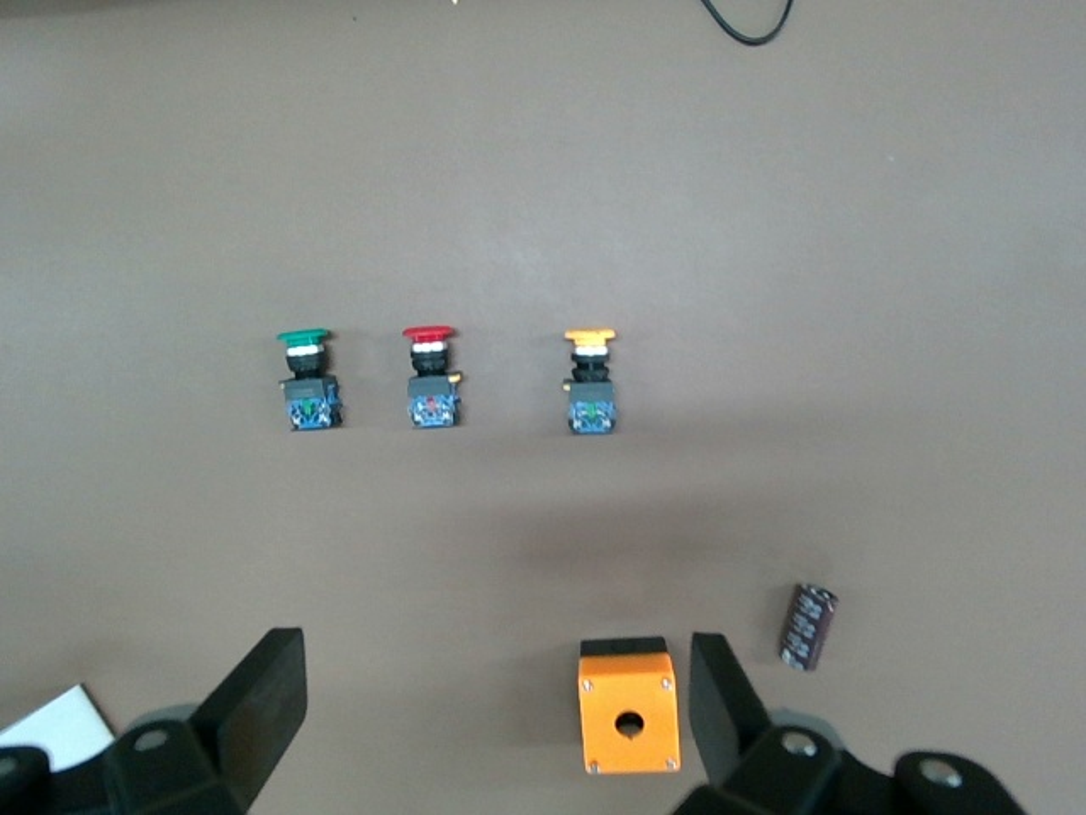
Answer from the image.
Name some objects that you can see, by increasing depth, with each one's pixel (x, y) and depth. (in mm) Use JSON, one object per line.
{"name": "yellow push button switch", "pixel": [626, 686], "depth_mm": 488}
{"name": "black cylindrical capacitor", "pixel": [811, 612], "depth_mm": 509}
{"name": "white object", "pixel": [70, 727], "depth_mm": 557}

